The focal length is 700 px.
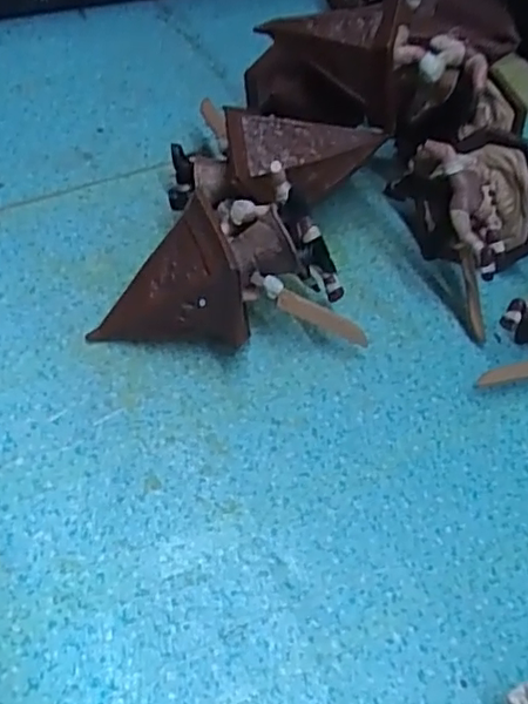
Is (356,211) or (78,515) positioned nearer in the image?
(78,515)

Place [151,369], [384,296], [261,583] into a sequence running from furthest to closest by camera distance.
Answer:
1. [384,296]
2. [151,369]
3. [261,583]

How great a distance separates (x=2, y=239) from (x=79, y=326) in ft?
0.218

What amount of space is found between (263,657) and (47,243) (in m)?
0.213

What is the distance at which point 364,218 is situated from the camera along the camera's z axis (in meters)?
0.375

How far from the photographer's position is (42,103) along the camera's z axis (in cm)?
41.0

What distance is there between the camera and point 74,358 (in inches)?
11.86

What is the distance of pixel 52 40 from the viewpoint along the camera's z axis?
45.2 cm

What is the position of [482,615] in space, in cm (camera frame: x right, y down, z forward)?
(7.7, 9.2, 25.1)

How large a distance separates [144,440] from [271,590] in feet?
0.249

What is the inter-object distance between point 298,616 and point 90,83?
337 millimetres

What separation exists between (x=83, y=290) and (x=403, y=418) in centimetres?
15.5

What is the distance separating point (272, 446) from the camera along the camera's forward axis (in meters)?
0.285

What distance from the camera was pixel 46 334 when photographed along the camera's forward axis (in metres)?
0.307

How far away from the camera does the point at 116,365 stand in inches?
11.85

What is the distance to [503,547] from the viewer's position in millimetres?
267

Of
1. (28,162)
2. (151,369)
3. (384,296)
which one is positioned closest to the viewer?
(151,369)

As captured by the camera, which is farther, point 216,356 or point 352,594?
point 216,356

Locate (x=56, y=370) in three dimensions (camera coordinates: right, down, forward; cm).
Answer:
(-8.7, 0.8, 29.6)

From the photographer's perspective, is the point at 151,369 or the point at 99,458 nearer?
the point at 99,458

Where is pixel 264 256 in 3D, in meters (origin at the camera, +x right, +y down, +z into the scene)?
(0.000, -0.040, 0.293)

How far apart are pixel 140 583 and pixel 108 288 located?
14.0cm

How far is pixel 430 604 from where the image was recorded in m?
0.251
